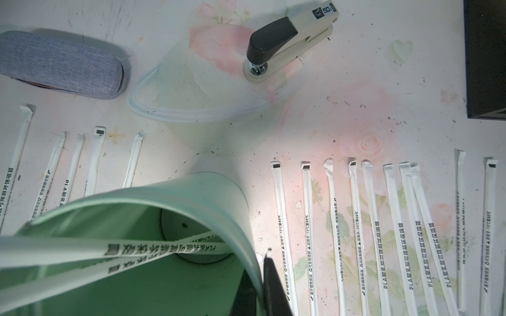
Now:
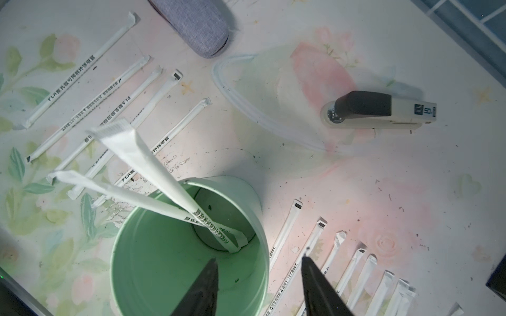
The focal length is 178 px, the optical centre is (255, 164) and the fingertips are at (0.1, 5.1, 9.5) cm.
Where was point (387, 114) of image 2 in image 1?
[293, 33]
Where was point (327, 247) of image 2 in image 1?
[323, 182]
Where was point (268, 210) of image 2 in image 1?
[253, 188]
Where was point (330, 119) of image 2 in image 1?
[256, 74]
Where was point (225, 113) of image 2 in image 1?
[163, 133]
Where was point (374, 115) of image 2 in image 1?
[284, 42]
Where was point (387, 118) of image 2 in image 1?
[299, 38]
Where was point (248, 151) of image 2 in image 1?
[204, 150]
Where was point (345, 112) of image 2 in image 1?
[258, 56]
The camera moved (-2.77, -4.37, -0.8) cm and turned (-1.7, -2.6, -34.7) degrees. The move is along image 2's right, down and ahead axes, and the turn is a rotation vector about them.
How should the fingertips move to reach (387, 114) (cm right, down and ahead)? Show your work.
In image 1: (293, 33)
Lens distortion: small, but non-square pixels can throw off triangulation
Estimated depth: about 22.9 cm
Right of the camera: about 17.0 cm
Down from the camera: about -6.0 cm
From the fingertips = (right, down, depth) - fingertips = (17.0, -6.0, 22.9) - (0.1, 5.1, 9.5) = (16.9, -11.1, 13.4) cm
Between the fingers? no
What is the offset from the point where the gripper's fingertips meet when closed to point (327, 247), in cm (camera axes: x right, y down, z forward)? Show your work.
In image 1: (323, 182)
Lens distortion: small, but non-square pixels can throw off triangulation
Estimated depth: about 27.5 cm
Right of the camera: about 11.1 cm
Down from the camera: about 11.9 cm
From the fingertips = (right, down, depth) - fingertips = (11.1, 11.9, 27.5) - (0.1, 5.1, 9.5) = (11.0, 6.8, 18.0) cm
Between the fingers? no
